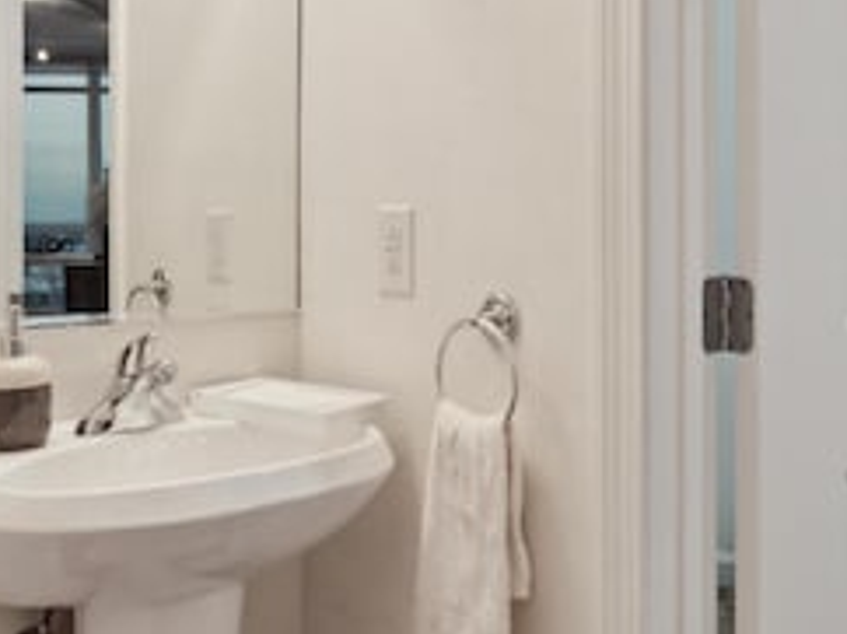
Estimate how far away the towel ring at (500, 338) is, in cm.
138.0
